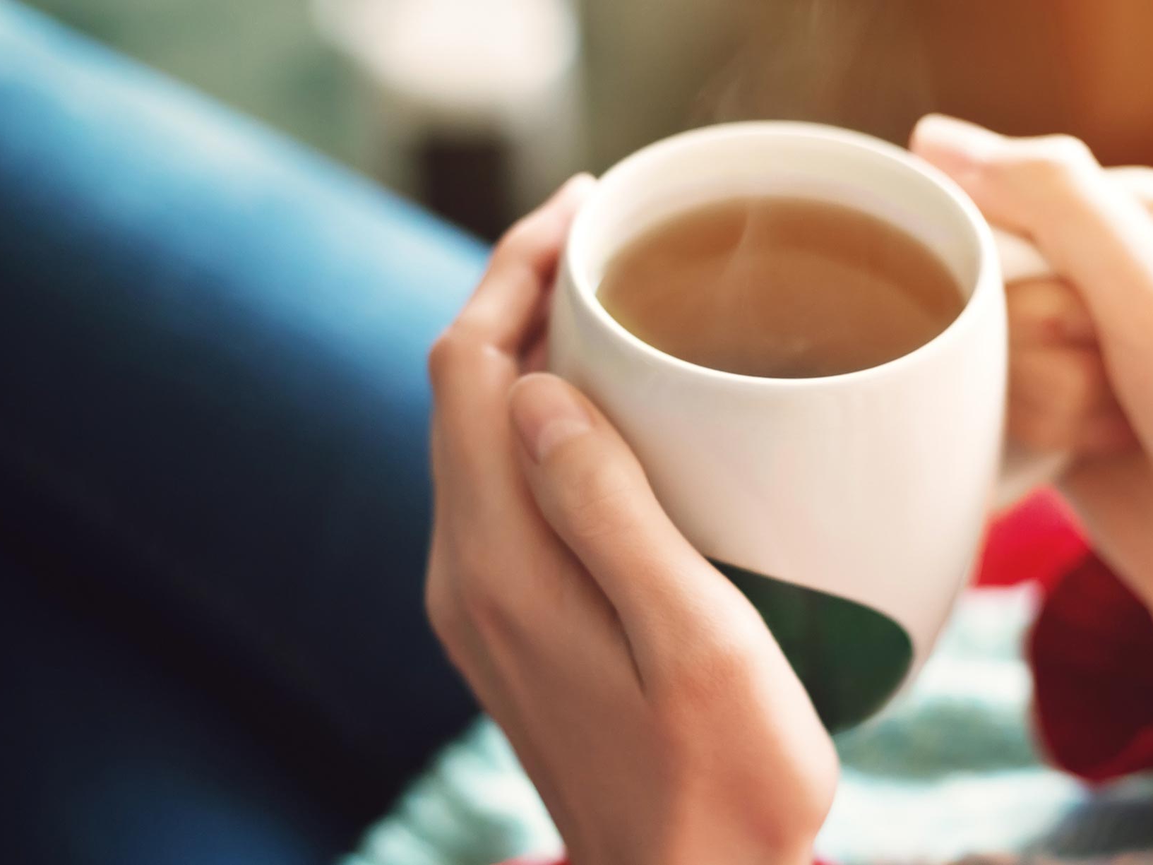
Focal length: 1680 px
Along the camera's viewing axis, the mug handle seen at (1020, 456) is 35 cm out.
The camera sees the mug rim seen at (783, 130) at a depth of 34 cm.
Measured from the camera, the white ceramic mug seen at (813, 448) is 29 cm away.
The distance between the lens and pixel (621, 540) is 30 cm.
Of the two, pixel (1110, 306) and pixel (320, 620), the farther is pixel (320, 620).
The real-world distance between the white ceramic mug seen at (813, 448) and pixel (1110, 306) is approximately 8 cm.
